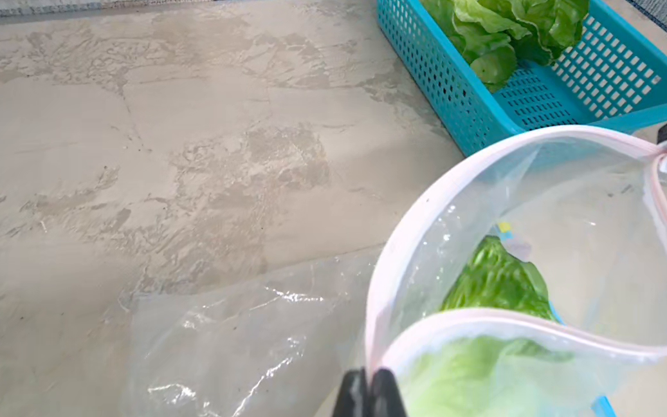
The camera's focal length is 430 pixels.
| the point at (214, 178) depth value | 39.8 cm |
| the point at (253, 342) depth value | 33.2 cm |
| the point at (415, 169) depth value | 43.4 cm |
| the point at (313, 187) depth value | 40.7 cm |
